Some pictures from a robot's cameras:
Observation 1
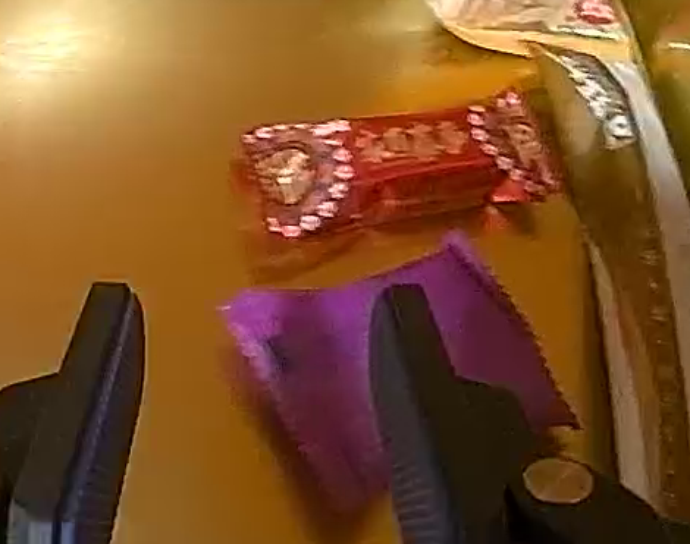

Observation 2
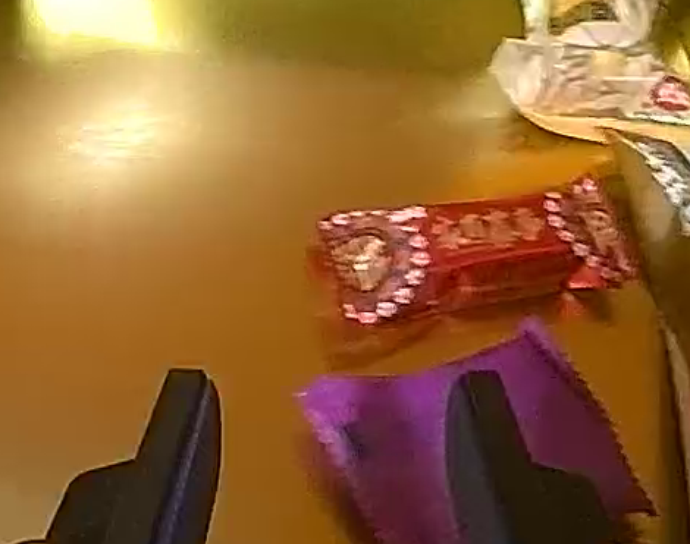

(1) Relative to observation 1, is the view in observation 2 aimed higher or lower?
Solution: higher
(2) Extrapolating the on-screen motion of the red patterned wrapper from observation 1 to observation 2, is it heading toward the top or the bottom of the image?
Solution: the bottom
